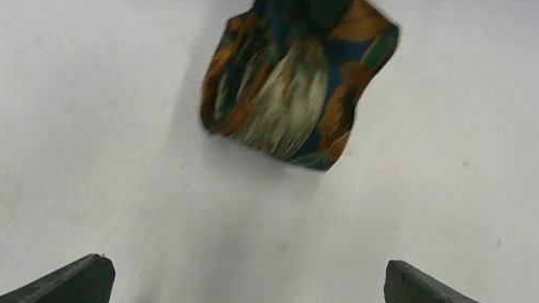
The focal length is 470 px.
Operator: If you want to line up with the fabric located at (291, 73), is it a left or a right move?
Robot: My answer: right.
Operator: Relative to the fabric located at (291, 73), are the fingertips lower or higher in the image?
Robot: In the image, the fingertips appear lower than the fabric located at (291, 73).
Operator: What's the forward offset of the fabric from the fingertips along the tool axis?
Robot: Close to 9.4 cm.
